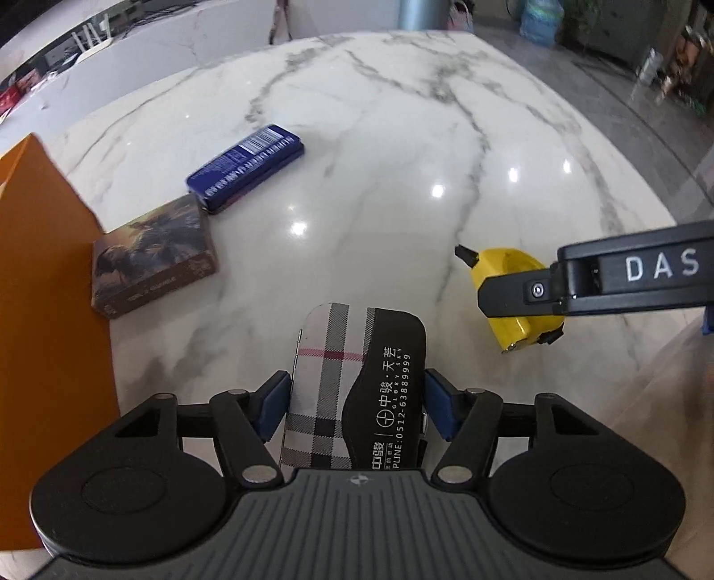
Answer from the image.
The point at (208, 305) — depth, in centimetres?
18.4 cm.
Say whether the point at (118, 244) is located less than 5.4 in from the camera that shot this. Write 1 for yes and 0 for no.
0
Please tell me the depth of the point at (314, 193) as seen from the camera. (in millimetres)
224 mm.
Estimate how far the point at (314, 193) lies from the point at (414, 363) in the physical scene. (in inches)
5.7 in.
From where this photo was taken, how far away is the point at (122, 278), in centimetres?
16.5 cm.
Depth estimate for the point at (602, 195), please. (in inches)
9.6 in.
